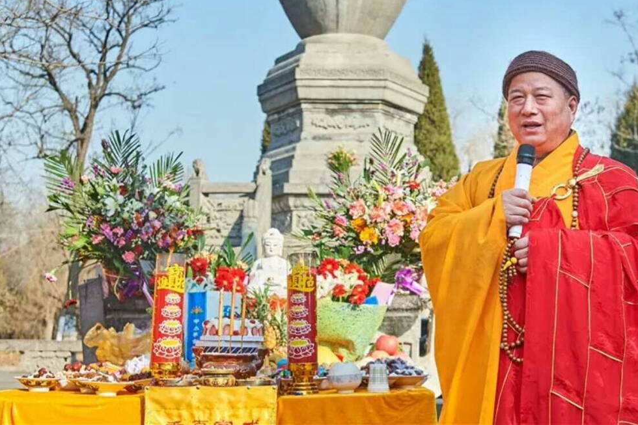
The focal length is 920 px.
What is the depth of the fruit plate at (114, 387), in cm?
395.3
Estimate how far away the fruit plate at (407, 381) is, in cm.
419.5
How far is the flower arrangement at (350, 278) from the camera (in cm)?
496.5
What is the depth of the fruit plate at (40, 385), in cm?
409.4
